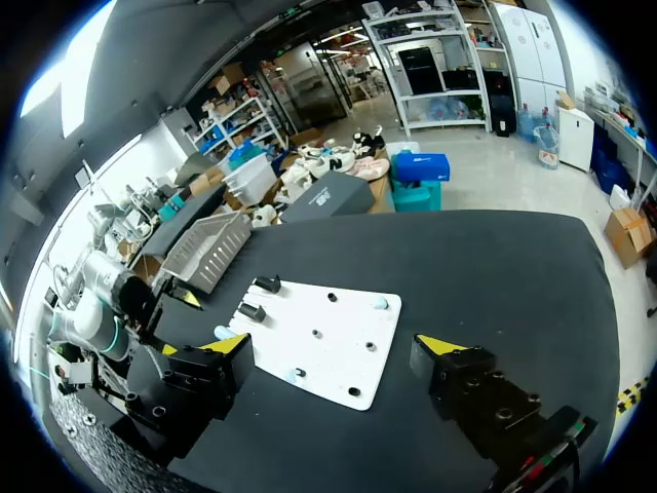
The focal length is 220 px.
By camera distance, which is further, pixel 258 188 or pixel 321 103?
pixel 321 103

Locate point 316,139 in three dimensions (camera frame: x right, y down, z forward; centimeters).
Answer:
(-22.5, -163.6, 266.3)

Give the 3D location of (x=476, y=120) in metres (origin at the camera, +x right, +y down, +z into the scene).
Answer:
(1.851, -1.769, 1.911)

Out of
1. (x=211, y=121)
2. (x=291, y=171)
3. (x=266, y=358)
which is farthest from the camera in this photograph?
(x=211, y=121)

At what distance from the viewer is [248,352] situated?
9.4 centimetres

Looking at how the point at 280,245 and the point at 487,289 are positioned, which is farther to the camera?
the point at 280,245

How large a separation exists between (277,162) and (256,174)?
1.374m

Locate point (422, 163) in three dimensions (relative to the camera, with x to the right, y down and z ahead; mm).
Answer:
(524, -552, 1110)

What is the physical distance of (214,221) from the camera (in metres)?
0.660

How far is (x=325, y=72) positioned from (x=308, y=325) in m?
5.390

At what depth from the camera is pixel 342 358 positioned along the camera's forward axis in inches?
10.03

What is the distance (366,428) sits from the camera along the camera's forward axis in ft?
0.619

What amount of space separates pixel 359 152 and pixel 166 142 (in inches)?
188.23

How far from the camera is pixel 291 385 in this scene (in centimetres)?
26.0

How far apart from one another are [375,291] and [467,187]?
5.532 ft

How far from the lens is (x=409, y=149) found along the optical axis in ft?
4.247

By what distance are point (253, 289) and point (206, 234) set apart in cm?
50.6

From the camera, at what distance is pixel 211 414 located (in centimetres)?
5.4

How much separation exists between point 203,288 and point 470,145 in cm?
271.5

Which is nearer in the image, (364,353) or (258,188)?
(364,353)

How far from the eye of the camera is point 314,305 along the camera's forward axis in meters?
0.329

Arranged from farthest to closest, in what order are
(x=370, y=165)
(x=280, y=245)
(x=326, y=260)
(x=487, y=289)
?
(x=370, y=165) → (x=280, y=245) → (x=326, y=260) → (x=487, y=289)

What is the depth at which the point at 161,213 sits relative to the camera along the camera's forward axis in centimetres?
171.3
